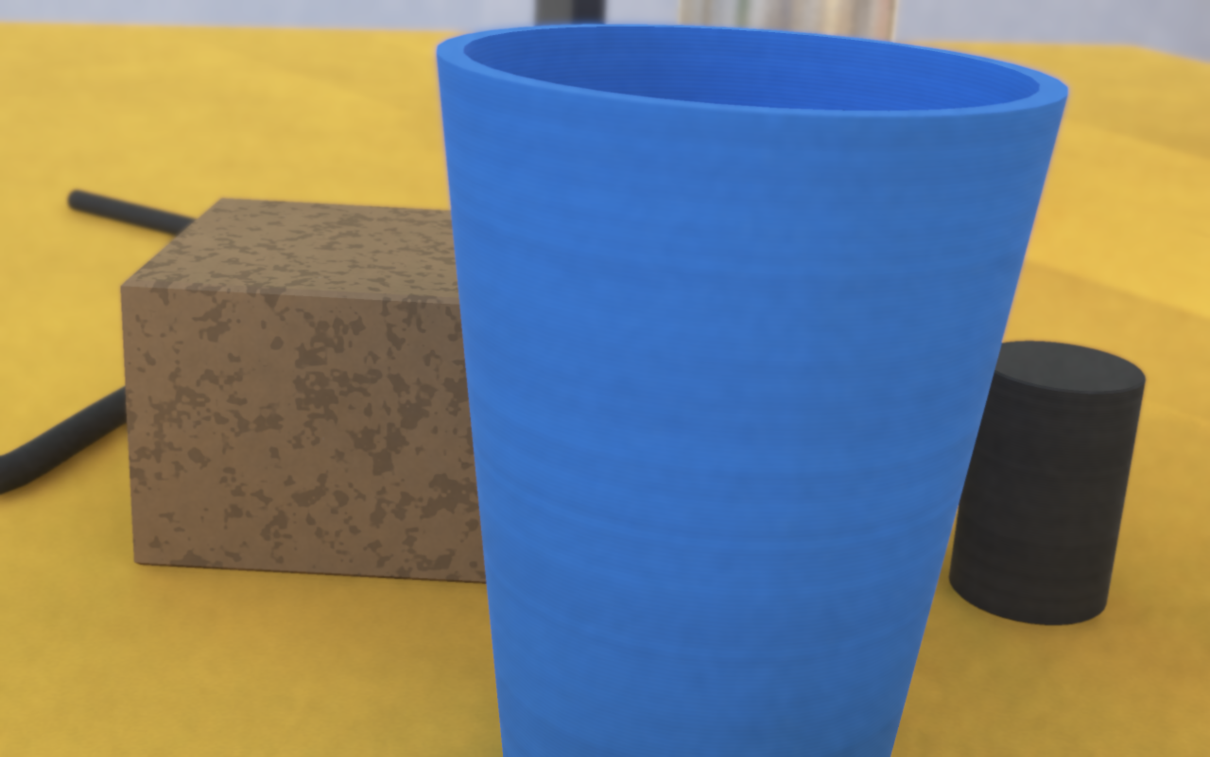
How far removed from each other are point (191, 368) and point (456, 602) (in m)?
0.054

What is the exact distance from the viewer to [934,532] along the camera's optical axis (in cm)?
17.1

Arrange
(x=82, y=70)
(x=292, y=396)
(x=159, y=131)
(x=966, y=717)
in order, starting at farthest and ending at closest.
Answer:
(x=82, y=70)
(x=159, y=131)
(x=292, y=396)
(x=966, y=717)

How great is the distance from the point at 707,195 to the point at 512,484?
0.043 metres

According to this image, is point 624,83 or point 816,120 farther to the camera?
point 624,83

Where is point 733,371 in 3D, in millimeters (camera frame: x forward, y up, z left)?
(150, 1, -12)

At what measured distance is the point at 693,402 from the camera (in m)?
0.152

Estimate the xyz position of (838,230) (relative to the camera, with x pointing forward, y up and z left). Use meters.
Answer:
(0.145, 0.014, -0.022)

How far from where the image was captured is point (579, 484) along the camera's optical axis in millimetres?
161

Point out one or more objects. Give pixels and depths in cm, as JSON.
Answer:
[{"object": "cylinder", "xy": [1047, 484], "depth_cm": 23.7}]

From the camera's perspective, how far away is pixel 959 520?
25.2 cm

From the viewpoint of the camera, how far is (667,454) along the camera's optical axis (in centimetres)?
15.5

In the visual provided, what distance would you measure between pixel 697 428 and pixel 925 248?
0.092 ft

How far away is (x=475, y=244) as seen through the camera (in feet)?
0.534

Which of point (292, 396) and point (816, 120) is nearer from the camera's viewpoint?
point (816, 120)

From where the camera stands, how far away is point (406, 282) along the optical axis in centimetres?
23.9

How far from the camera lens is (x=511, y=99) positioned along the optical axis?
0.491 feet
